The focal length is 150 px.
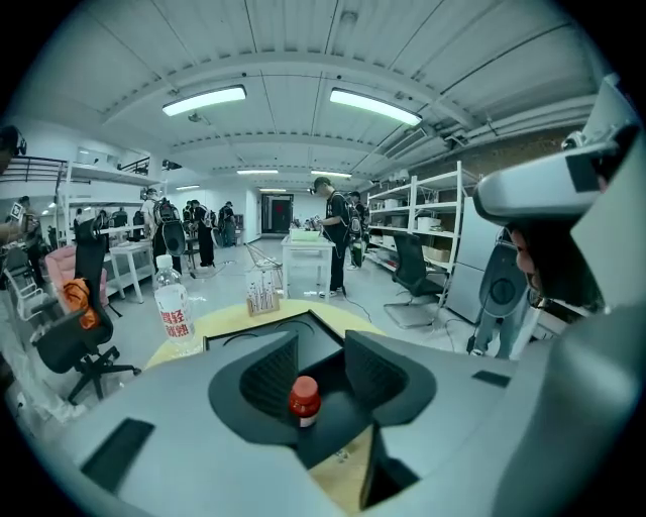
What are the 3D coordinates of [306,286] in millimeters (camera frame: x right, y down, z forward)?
(-269, 449, 2411)

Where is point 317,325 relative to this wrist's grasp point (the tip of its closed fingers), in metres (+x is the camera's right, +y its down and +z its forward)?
(-0.021, 0.095, 0.210)

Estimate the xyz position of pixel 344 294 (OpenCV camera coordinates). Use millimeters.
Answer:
(317, 532, 2199)

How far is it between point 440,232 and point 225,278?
11.693 ft

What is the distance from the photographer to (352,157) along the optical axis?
11.833 feet

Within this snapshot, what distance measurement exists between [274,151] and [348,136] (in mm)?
1951

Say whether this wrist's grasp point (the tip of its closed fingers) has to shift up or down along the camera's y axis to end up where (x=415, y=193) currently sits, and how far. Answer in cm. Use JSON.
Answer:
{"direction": "up", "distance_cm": 121.5}

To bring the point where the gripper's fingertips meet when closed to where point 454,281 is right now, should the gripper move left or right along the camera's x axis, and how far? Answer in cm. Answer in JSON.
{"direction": "right", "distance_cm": 174.6}

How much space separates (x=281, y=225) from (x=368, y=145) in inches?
140.78

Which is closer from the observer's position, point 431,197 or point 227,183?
point 431,197

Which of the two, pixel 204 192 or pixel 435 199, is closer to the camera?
pixel 435 199

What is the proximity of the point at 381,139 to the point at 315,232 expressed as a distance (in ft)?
8.84

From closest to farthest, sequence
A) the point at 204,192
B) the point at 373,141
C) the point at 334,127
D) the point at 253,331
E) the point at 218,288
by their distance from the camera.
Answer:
the point at 253,331
the point at 218,288
the point at 334,127
the point at 373,141
the point at 204,192

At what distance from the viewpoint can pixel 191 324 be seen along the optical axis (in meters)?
0.24

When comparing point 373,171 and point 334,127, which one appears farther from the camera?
point 373,171

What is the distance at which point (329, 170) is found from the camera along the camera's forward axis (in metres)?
4.63

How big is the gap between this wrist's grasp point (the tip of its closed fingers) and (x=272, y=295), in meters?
0.41

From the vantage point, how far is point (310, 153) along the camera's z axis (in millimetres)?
3568

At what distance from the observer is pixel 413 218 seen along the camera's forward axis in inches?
97.03

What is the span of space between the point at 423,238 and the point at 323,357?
134.27 inches

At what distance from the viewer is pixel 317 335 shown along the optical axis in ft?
0.95

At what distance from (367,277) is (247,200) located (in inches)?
171.69

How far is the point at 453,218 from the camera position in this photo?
216.5 centimetres

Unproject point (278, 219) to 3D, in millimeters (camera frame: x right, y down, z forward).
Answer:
(-1538, -1324, 5007)

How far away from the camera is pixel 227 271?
109.58 inches

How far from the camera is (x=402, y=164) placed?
323.2 cm

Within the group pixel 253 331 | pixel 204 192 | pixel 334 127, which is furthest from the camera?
pixel 204 192
